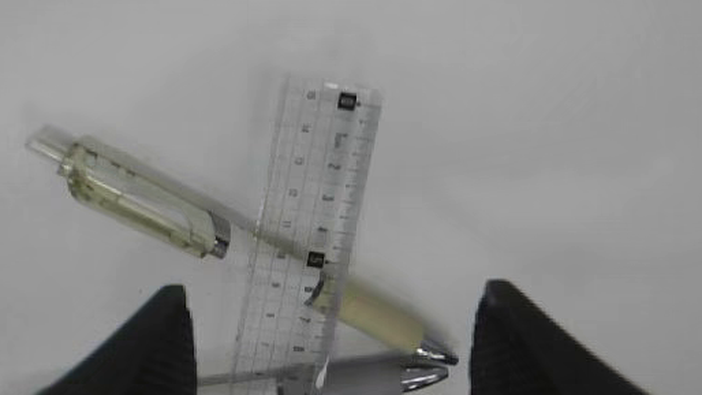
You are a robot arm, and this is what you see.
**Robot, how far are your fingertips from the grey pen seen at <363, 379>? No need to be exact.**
Something like 11 cm.

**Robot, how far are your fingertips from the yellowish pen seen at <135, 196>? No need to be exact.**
Something like 10 cm.

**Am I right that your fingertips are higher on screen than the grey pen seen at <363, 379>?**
Yes.

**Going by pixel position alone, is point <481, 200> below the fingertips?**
No.

